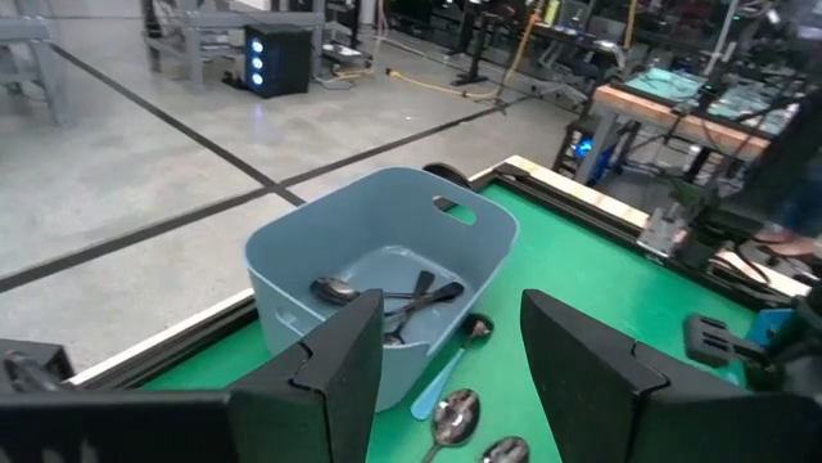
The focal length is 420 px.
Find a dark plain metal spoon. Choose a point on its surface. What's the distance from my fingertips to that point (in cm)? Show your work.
Where the fingertips would meet: pixel (453, 308), depth ≈ 11.0 cm
Dark plain metal spoon: pixel (455, 422), depth ≈ 36.8 cm
Forward = object depth - fingertip depth = 36.8 - 11.0 = 25.8 cm
Right of the fingertips ≈ 2.5 cm
Down from the fingertips ≈ 14.7 cm
Distance = √(forward² + right² + down²) = √(25.8² + 2.5² + 14.7²) = 29.8 cm
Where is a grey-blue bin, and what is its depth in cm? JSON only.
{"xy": [373, 233], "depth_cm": 54.1}
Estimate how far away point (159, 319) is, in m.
1.373
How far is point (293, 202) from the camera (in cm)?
207.0
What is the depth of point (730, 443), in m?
0.045
